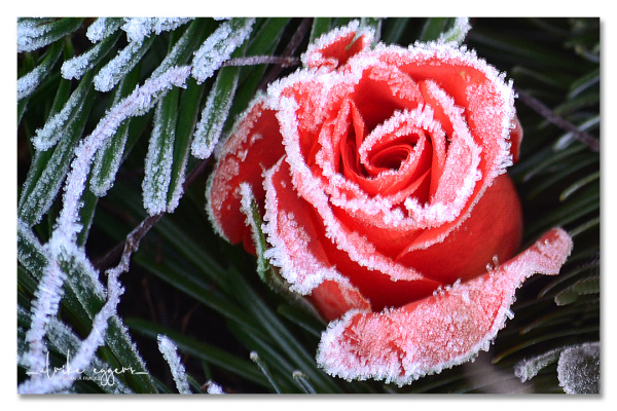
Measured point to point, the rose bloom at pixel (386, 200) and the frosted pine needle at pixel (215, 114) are 0.034 m apart.
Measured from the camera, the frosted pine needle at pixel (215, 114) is 0.132 m away.
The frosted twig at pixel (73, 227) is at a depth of 0.132 m.
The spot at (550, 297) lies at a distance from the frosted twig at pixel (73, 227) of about 0.079 m.
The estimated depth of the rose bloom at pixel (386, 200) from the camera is 0.114 m.
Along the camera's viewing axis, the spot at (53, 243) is 0.132 m out.
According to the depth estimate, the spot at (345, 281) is 0.119 m from the camera.
